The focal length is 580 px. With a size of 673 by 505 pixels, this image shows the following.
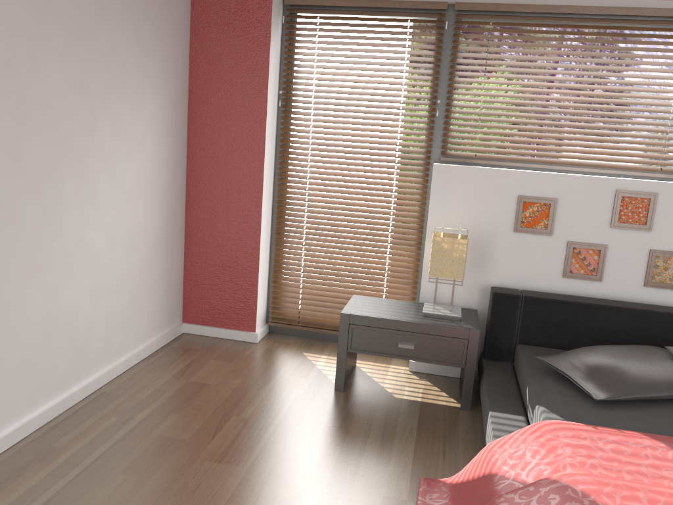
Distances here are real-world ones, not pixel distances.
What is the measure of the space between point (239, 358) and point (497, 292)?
4.95 ft

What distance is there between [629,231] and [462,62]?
4.26 feet

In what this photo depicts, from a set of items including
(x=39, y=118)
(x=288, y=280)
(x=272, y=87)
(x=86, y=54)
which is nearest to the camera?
(x=39, y=118)

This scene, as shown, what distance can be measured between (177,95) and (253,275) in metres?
1.16

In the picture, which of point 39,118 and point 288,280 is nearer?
point 39,118

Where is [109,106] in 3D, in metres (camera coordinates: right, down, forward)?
(-1.07, -0.69, 2.74)

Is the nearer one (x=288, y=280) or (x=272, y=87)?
(x=272, y=87)

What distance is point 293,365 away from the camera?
132 inches

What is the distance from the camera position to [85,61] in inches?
99.5

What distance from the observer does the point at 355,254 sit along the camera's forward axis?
3.66 metres

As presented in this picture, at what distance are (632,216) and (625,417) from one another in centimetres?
121

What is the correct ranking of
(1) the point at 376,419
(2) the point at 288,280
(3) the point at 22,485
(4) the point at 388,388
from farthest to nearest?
1. (2) the point at 288,280
2. (4) the point at 388,388
3. (1) the point at 376,419
4. (3) the point at 22,485

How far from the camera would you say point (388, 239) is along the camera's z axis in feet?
11.9

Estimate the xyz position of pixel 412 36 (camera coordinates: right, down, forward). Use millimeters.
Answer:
(447, -1272, 3434)

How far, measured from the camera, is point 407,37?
3.44 meters

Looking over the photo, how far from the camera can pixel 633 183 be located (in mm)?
3016

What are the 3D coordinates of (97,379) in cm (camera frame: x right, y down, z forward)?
(-117, 62, 285)

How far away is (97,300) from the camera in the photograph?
2.81 meters

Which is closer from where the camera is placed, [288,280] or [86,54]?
[86,54]

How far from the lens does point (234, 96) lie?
3458 millimetres

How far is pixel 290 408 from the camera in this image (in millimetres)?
2817

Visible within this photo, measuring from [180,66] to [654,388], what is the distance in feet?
9.59

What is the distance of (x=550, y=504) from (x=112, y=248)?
2239mm
